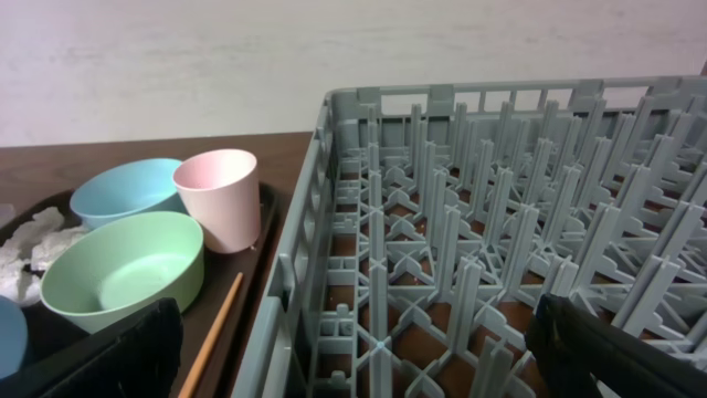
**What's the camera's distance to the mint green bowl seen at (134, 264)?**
33.6 centimetres

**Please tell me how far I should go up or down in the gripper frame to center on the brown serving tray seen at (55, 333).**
down: 14.7 centimetres

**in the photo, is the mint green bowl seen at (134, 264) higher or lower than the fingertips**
higher

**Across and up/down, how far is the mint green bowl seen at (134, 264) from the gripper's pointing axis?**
left: 20.5 centimetres, then down: 12.6 centimetres

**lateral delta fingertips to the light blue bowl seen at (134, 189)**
left: 26.1 centimetres

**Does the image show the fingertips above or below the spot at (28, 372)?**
above

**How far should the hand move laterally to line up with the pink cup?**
left: 13.6 centimetres

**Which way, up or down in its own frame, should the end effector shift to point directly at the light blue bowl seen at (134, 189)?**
down

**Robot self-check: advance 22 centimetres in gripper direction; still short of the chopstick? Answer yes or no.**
no

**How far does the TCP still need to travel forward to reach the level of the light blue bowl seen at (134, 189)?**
31.8 centimetres

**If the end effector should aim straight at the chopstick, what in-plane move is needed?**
left: 10.5 centimetres, then down: 13.7 centimetres

